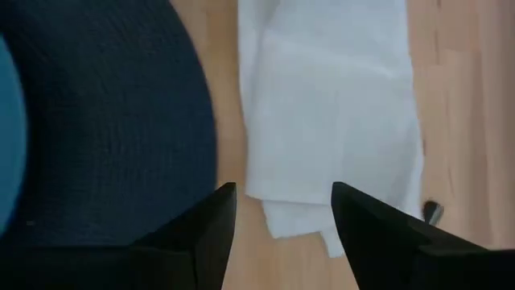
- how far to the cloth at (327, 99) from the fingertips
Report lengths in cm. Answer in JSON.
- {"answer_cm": 12.3}
